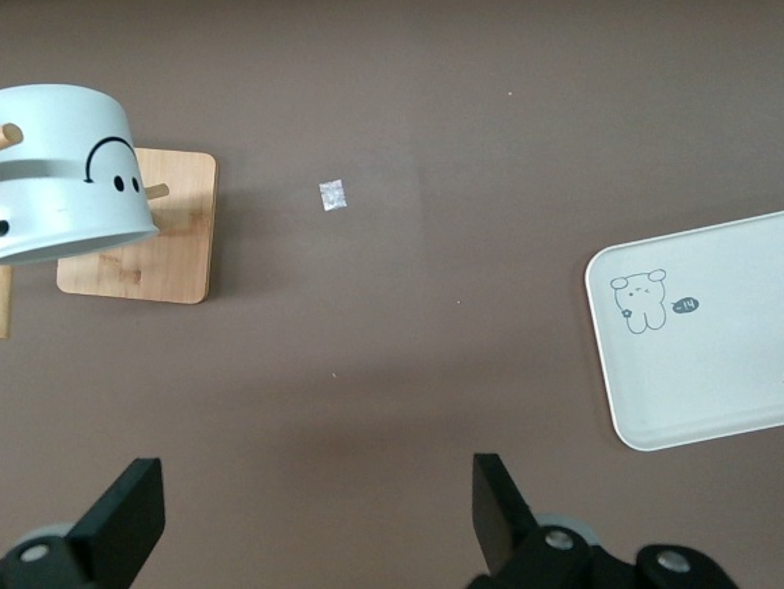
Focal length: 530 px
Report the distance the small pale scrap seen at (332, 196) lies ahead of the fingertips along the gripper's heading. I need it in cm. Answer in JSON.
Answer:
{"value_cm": 40.9}
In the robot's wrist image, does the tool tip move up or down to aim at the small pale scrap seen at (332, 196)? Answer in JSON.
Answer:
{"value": "up"}
